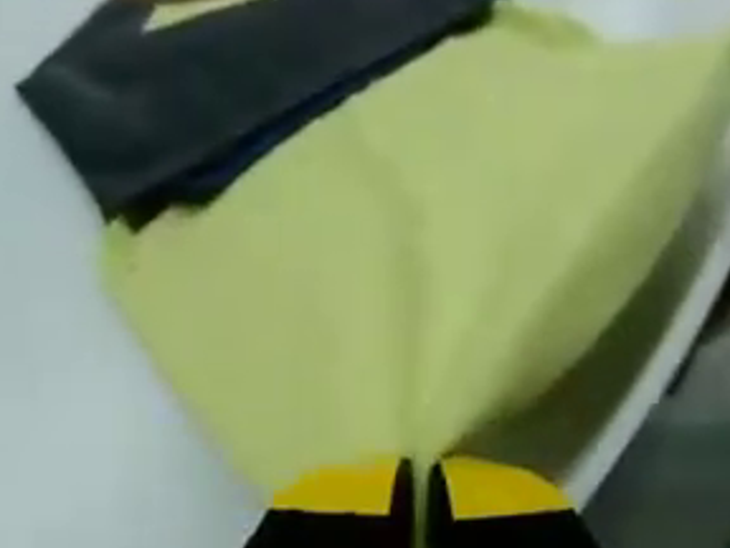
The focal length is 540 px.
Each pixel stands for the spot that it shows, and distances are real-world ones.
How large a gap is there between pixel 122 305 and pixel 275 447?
0.100 metres

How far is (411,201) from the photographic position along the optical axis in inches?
10.59

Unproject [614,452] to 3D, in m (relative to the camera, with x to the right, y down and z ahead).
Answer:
(0.120, 0.091, 0.235)

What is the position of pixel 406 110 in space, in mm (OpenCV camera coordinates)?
(23, -94, 301)

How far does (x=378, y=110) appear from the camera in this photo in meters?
0.301

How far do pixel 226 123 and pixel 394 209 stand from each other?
104 millimetres

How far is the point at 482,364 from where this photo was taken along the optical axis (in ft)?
0.475

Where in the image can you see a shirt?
[345,140]

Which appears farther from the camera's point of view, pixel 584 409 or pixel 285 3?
pixel 285 3

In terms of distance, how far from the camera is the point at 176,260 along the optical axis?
9.93 inches

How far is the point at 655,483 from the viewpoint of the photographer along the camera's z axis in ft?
0.718

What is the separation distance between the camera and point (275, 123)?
286mm

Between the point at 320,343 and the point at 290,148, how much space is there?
111 millimetres

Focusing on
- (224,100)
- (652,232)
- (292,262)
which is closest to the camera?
(652,232)

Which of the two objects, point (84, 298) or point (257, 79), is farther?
point (257, 79)

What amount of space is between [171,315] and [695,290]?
28.9 centimetres

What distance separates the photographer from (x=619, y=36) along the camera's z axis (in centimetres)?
37.6

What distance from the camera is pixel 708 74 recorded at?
234 mm
